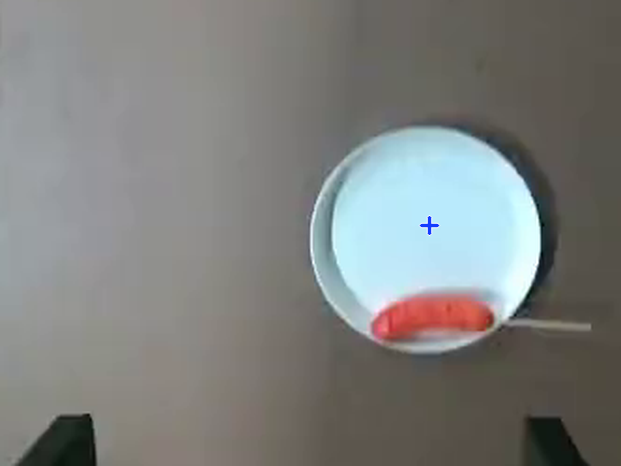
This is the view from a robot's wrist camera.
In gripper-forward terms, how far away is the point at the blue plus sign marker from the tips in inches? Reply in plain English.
17.1 in ahead.

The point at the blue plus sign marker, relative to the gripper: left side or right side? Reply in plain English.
I'd say right.

